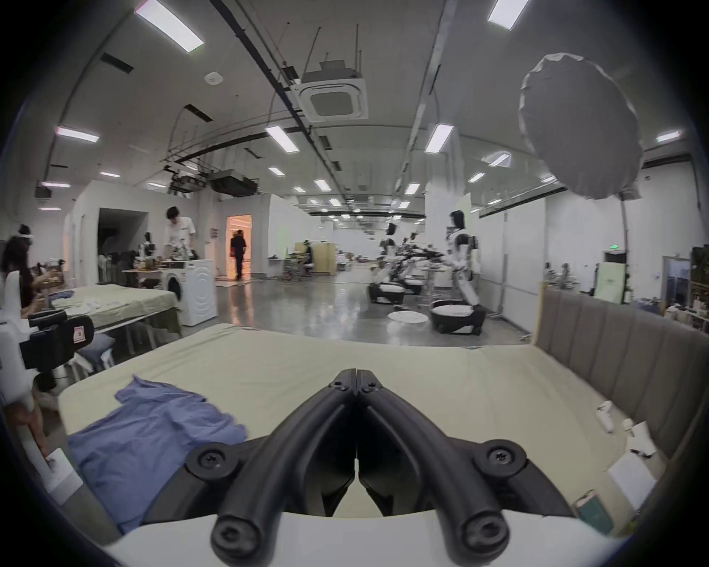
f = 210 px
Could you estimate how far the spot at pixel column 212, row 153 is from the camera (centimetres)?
~540.4 centimetres

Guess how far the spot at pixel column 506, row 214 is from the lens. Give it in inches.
~107.0 inches

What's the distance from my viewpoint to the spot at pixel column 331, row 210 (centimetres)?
~825.2 centimetres

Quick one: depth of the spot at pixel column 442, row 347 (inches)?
~39.8 inches

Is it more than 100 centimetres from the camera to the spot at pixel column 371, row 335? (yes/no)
yes

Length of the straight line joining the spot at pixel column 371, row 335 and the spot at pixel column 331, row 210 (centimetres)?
~688.8 centimetres

